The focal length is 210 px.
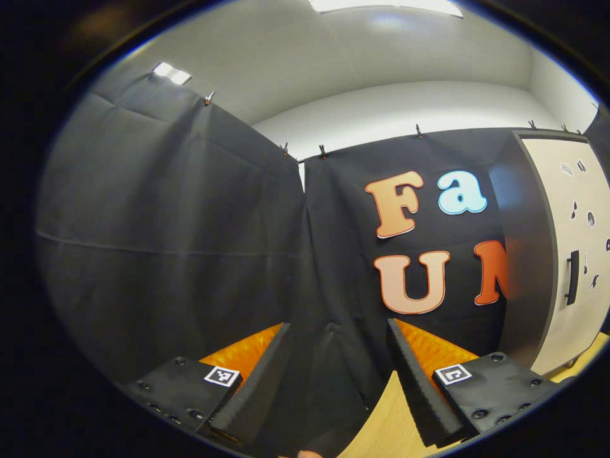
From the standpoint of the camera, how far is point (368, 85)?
163.4 cm

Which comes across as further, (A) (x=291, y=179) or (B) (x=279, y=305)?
(A) (x=291, y=179)

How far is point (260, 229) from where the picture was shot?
2.359ft

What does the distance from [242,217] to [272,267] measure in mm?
226

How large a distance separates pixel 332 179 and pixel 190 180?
2.519 ft

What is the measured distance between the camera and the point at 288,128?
2.006 m

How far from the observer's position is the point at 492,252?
56.2cm

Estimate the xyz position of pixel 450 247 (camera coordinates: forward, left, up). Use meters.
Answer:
(0.691, -0.607, -0.087)

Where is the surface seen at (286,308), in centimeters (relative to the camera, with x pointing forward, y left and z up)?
(70.5, 7.9, -33.5)

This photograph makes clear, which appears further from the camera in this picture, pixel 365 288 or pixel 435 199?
pixel 365 288

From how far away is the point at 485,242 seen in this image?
1.959 ft

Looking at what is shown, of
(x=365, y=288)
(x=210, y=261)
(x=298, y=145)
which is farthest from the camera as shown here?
(x=298, y=145)

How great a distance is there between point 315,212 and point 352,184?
255mm

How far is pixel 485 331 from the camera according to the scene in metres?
0.507

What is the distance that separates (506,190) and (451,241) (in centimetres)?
36.9

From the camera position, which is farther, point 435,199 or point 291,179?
point 291,179

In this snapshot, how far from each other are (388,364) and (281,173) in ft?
3.989

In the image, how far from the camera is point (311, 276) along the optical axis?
3.025 ft

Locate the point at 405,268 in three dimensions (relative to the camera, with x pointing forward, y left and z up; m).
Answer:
(0.801, -0.436, -0.198)

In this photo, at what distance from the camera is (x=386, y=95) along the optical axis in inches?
57.63

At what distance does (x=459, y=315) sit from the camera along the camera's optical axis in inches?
23.96

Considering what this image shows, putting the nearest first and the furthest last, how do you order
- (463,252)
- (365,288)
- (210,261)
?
(210,261), (463,252), (365,288)

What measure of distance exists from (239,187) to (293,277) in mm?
449
